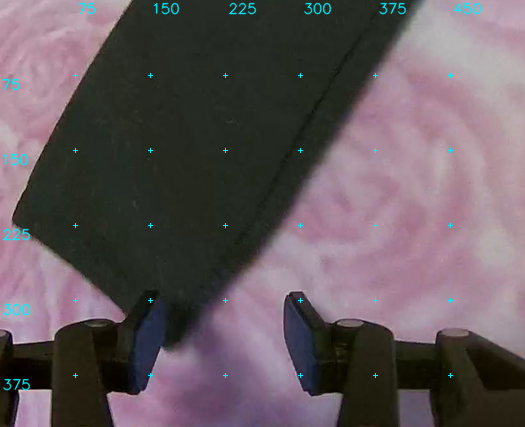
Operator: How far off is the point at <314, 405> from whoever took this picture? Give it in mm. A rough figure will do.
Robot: 175 millimetres
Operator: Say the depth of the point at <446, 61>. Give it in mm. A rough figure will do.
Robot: 184 millimetres
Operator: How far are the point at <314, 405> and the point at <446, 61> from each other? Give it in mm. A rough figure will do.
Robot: 147 millimetres
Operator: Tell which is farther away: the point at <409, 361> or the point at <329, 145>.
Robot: The point at <329, 145>
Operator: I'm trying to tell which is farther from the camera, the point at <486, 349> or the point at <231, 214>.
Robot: The point at <231, 214>
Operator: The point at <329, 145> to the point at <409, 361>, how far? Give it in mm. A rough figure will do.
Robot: 106 millimetres
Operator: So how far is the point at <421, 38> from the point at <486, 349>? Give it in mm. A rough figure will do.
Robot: 141 millimetres
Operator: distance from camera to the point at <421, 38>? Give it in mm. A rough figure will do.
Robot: 187 millimetres
